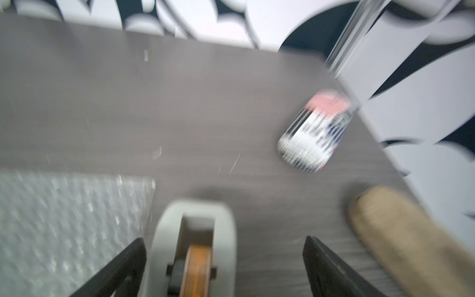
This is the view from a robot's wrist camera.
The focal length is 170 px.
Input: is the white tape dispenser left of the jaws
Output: Yes
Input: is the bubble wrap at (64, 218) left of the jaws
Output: Yes
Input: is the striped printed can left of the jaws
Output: No
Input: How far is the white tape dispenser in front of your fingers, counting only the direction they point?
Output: 8 mm
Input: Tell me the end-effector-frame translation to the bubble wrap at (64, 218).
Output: 139 mm left, then 22 mm down, then 36 mm forward
